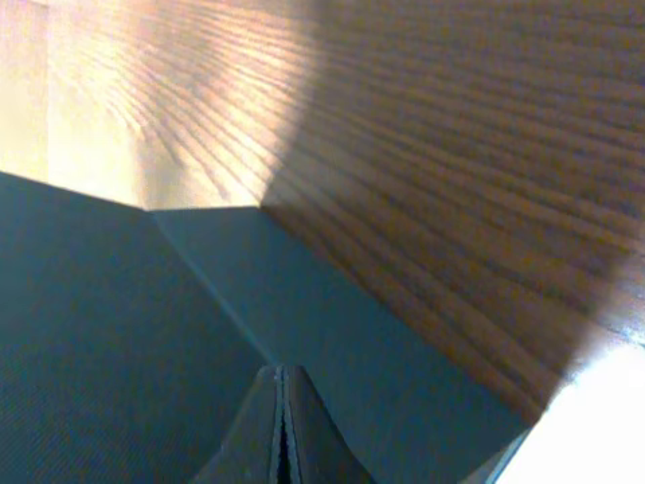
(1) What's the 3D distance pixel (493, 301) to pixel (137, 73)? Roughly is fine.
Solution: Around 42 cm.
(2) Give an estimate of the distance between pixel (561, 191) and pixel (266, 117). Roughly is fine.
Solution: The distance is about 18 cm.
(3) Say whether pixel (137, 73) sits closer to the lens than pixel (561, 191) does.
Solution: no
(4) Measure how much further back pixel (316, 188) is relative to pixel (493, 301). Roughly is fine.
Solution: Something like 7 cm.
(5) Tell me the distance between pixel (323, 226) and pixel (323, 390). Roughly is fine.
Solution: It comes to 12 cm.
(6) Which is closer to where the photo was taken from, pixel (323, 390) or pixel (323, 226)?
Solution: Pixel (323, 390) is closer.
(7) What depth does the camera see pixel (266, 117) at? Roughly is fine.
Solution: 28 cm, roughly.
